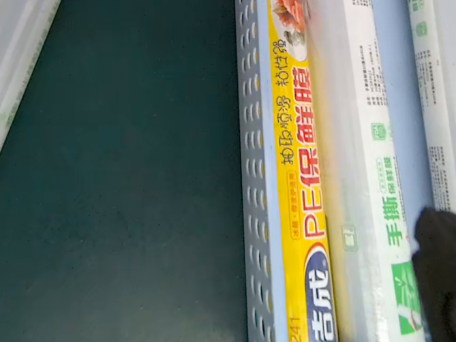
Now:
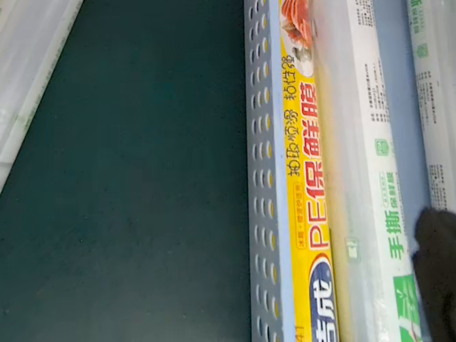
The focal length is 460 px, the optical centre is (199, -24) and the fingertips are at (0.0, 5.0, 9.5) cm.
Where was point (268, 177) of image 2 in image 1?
[259, 167]
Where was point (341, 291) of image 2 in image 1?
[337, 280]
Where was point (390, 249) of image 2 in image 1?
[388, 236]
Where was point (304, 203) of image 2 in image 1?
[298, 192]
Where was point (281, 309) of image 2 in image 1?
[273, 303]
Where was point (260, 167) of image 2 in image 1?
[252, 156]
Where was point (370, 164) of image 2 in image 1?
[367, 149]
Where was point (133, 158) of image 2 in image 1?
[122, 150]
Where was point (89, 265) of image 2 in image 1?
[80, 261]
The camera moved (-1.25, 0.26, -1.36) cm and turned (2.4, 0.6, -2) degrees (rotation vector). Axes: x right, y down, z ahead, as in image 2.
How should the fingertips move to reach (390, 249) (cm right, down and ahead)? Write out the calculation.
In image 1: (388, 236)
Lens distortion: small, but non-square pixels can throw off triangulation
Estimated depth ≈ 26.5 cm
Right of the camera ≈ 11.0 cm
Down from the camera ≈ 14.8 cm
Offset = (right, down, depth) - fingertips = (11.0, 14.8, 26.5) - (0.0, 5.0, 9.5) = (11.0, 9.8, 17.0) cm
Would the fingertips close on that exact spot? no
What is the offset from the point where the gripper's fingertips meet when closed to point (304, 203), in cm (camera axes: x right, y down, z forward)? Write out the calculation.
In image 1: (298, 192)
Lens distortion: small
Corrected for the turn = (298, 192) rotated by (-2.4, -0.6, 2) degrees = (287, 219)
Disparity in x = 287 - 304 = -17 px
Pixels from centre = 287 - 199 = 88 px
Depth = (focal length · move right - pixels from centre · move ahead) / disparity = (460 · (-1.25) - 88 · (-1.36)) / (-17) = (-575 - (-119.68)) / (-17) = -455.32 / (-17) = 26.8 cm
Right of the camera ≈ 6.1 cm
Down from the camera ≈ 12.4 cm
Offset = (right, down, depth) - fingertips = (6.1, 12.4, 26.8) - (0.0, 5.0, 9.5) = (6.1, 7.4, 17.3) cm
Would the fingertips close on that exact spot? no
